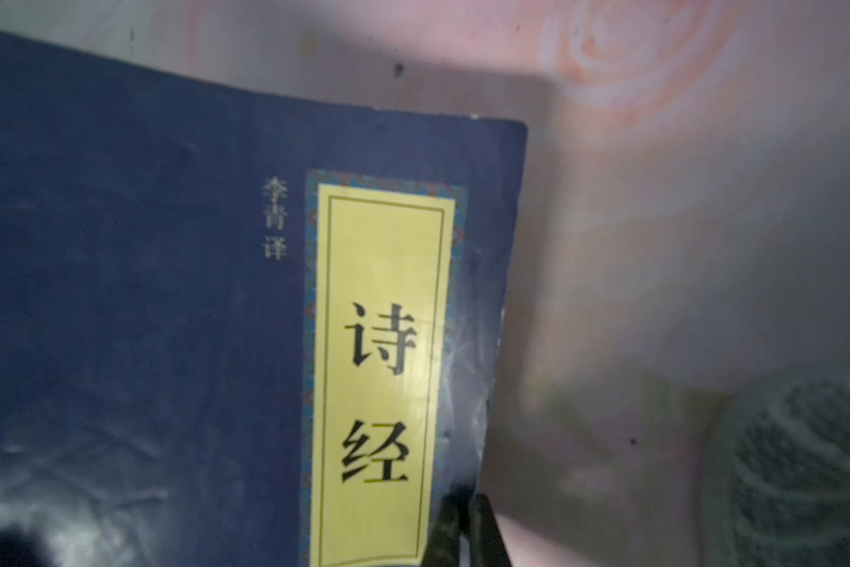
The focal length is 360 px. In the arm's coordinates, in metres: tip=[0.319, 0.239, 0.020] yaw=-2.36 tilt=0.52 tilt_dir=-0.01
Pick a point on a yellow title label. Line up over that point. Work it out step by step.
Yellow title label: at (376, 372)
Spot straight below the gripper: (464, 483)
Gap right in the image ≈ -0.011 m
Gap up in the image ≈ 0.037 m
Image right, in the arm's axes = (cos(yaw), sin(yaw)) = (cos(-2.36), sin(-2.36)) = (-0.710, -0.704)
Image up, in the arm's axes = (-sin(yaw), cos(yaw)) = (0.704, -0.710)
Move = gap right × image right + gap up × image up = -0.011 × (-0.710, -0.704) + 0.037 × (0.704, -0.710) = (0.034, -0.019) m
Goal = tip + move = (0.319, 0.239) + (0.034, -0.019) = (0.353, 0.220) m
Distance to move = √(0.034² + (-0.019)²) = 0.039 m
Lined up to begin with (within 0.02 m)? 0.039 ≥ 0.02, so no
